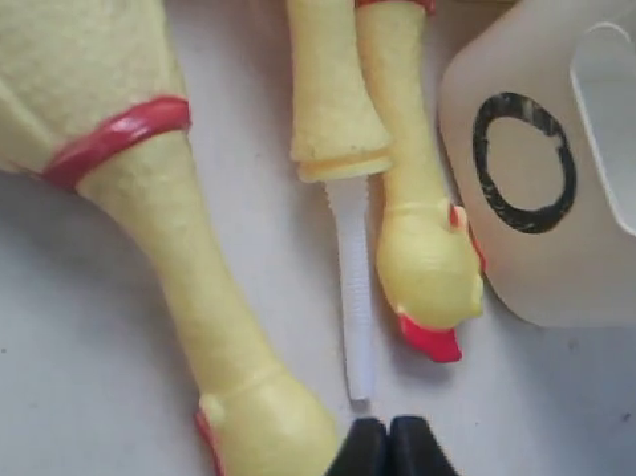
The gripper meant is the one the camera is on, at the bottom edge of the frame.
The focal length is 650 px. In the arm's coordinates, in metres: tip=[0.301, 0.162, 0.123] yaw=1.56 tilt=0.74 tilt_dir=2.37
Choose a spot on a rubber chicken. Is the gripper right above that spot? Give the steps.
Rubber chicken: pixel (76, 102)
Going straight down, the gripper lands at: (168, 424)
Gap right in the image ~ -0.046 m
Gap up in the image ~ 0.093 m
Image right, in the arm's axes = (cos(yaw), sin(yaw)) = (cos(1.56), sin(1.56)) = (0.011, 1.000)
Image up, in the arm's axes = (-sin(yaw), cos(yaw)) = (-1.000, 0.011)
Move = gap right * image right + gap up * image up = -0.046 * (0.011, 1.000) + 0.093 * (-1.000, 0.011) = (-0.094, -0.045) m
Goal = tip + move = (0.301, 0.162) + (-0.094, -0.045) = (0.207, 0.117) m
Distance to move = sqrt((-0.094)**2 + (-0.045)**2) = 0.104 m
Lined up (within 0.02 m)? 0.104 >= 0.02, so no
